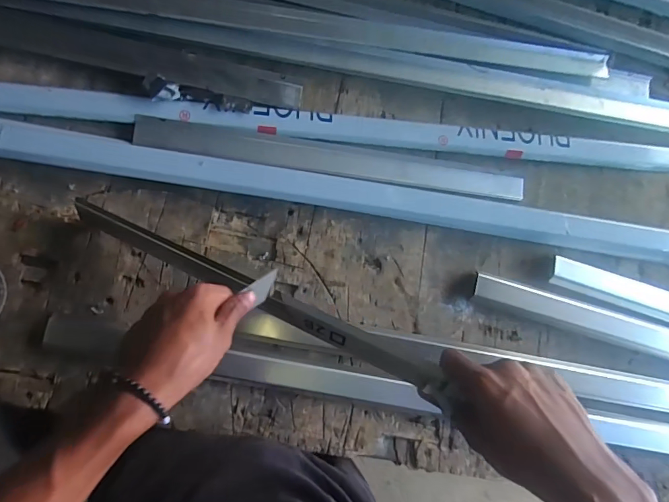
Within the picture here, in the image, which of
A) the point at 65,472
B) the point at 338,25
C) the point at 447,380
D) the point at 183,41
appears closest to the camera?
the point at 65,472

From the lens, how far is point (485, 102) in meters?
0.631

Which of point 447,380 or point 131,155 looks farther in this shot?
point 131,155

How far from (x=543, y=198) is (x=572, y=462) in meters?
0.434

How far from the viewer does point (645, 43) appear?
2.370 feet

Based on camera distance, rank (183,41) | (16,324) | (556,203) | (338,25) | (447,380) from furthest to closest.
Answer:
(556,203), (338,25), (183,41), (16,324), (447,380)

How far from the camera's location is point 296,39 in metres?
0.574

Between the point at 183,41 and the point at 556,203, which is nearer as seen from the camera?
the point at 183,41

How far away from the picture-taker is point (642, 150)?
0.688 meters

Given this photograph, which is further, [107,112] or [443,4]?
[443,4]

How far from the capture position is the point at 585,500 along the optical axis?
0.299 metres

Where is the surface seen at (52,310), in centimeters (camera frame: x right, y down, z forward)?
(-34.4, 7.3, 47.1)

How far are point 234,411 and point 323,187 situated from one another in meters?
0.310

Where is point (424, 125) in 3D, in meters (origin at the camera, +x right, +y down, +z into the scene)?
(0.124, -0.178, 0.610)

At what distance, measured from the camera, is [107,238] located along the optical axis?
1.612 feet

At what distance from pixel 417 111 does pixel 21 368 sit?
617 millimetres

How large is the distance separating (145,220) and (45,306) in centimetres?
15.8

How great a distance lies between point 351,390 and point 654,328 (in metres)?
0.436

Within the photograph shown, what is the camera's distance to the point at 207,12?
0.540 metres

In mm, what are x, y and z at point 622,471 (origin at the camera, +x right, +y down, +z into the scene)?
(189, 147, 309)

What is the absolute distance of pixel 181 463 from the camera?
42.8 cm

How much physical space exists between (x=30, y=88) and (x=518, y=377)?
62.3cm

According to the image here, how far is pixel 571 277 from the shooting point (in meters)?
0.625
